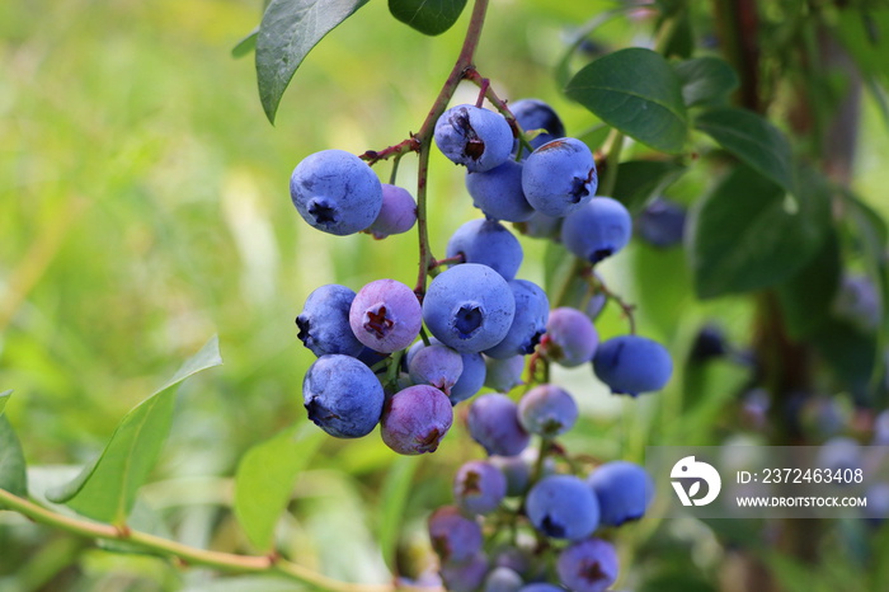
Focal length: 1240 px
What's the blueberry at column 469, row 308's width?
0.6 inches
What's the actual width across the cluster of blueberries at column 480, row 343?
2.5 inches
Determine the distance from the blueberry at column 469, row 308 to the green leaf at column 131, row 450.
3.7 inches
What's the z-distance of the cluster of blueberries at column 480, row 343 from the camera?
8.0 inches
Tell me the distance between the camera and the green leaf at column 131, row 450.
10.0 inches
